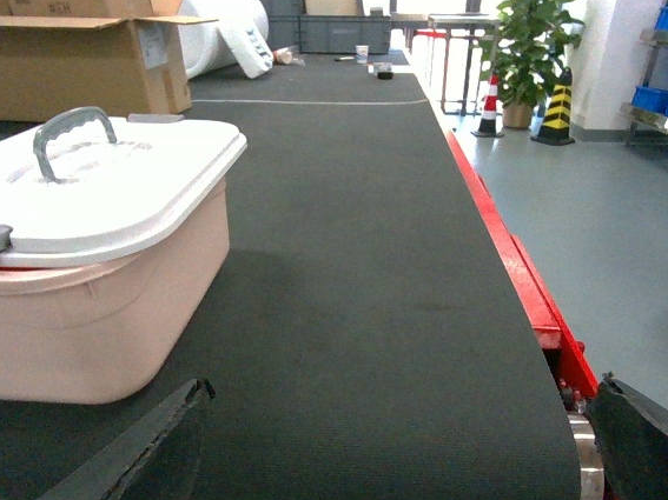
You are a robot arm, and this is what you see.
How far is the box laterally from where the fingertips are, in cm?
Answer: Something like 19.6 centimeters left.
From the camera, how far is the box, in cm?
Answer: 32.6 centimeters.
